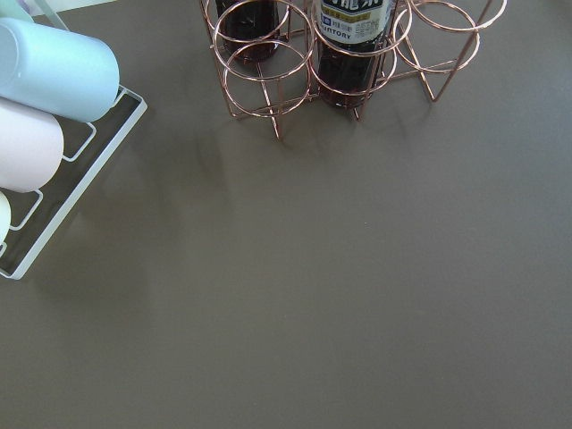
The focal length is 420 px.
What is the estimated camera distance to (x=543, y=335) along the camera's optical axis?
0.388 meters

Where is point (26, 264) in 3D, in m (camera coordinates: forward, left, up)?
(0.404, 0.253, -0.046)

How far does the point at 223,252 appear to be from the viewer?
41.3 centimetres

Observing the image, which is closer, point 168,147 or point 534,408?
point 534,408

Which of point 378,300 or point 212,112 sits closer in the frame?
point 378,300

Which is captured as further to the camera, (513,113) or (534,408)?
(513,113)

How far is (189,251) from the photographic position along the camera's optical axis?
1.357ft

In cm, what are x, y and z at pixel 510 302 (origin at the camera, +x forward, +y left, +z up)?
(39.7, -21.4, -8.2)

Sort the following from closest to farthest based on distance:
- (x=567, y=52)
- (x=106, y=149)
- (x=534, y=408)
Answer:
1. (x=534, y=408)
2. (x=106, y=149)
3. (x=567, y=52)

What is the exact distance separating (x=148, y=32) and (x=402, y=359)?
45.3 centimetres

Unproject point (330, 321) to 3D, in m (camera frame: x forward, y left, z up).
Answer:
(0.393, -0.041, -0.099)

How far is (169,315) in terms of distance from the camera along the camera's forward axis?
396 millimetres

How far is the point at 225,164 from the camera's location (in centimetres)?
44.0

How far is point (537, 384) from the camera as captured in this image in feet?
1.232

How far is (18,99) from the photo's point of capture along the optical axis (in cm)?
31.8

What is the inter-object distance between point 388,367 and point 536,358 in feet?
0.452

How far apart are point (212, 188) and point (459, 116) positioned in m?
0.279

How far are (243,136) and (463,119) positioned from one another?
240mm

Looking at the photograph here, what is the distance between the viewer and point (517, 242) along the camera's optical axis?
1.355 ft

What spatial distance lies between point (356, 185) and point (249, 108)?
14.5 centimetres

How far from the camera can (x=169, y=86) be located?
0.468 meters

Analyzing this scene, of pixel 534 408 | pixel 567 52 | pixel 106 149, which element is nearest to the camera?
pixel 534 408

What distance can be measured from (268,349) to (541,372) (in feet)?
0.822
